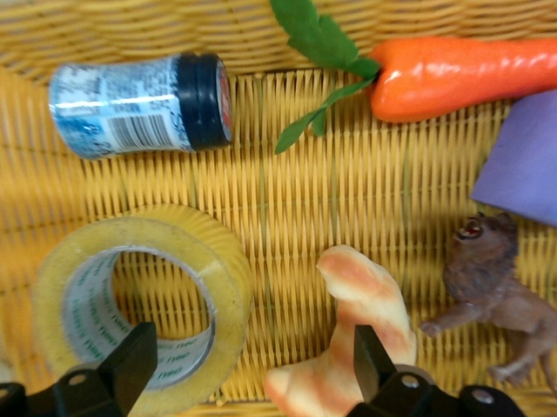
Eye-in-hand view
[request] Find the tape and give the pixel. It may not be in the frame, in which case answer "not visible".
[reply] <222, 287>
